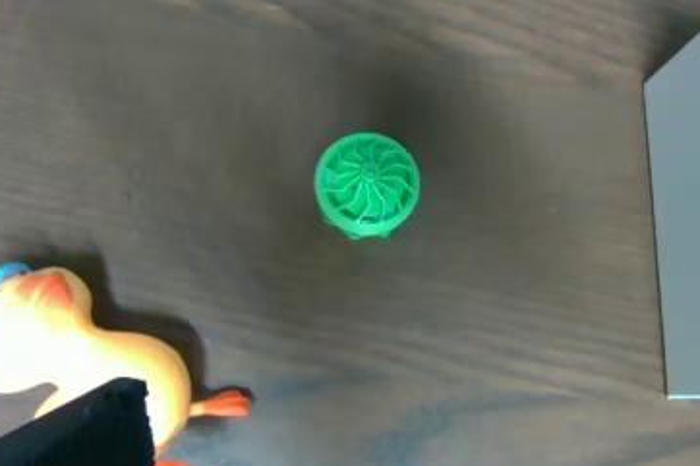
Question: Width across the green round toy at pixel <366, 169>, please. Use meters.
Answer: I'd estimate 0.050 meters.

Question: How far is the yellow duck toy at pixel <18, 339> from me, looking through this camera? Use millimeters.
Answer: I'd say 242 millimeters.

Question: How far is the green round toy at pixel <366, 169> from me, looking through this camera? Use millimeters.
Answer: Roughly 306 millimeters from the viewpoint.

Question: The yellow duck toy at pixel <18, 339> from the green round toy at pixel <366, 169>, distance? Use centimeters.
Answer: About 15.9 centimeters.

